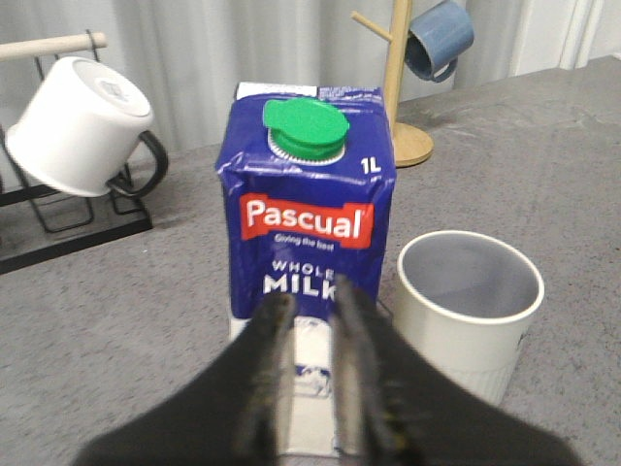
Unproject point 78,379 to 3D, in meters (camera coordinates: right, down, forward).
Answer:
(-0.162, 0.117, 0.334)

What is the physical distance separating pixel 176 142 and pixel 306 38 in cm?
22.6

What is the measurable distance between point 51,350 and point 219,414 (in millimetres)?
348

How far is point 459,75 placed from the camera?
2.736 ft

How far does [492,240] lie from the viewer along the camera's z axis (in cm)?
29.9

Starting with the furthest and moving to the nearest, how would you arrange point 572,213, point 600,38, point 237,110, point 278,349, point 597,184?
point 600,38 > point 597,184 > point 572,213 > point 237,110 > point 278,349

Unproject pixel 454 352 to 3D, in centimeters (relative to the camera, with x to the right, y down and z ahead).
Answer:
(7.8, 7.7, 25.9)

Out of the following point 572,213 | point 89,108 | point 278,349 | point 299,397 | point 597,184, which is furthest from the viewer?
point 597,184

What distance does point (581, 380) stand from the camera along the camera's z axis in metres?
0.330

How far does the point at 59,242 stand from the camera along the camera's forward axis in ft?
1.511

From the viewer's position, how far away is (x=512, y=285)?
29.2 centimetres

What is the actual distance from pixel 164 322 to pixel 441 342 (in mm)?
222

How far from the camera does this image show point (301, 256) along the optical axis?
205mm

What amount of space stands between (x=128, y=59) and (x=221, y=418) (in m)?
0.581

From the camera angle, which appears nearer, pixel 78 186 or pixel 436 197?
pixel 78 186

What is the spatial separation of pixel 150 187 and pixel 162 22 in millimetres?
243

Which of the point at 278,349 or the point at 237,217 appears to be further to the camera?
the point at 237,217

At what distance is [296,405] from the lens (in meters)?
0.256

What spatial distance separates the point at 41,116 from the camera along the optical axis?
1.249 ft

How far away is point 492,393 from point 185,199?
1.212ft

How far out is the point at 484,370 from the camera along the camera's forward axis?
10.51 inches

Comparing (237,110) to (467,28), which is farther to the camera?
(467,28)

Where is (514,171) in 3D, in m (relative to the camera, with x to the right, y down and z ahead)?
(0.248, -0.049, 0.583)
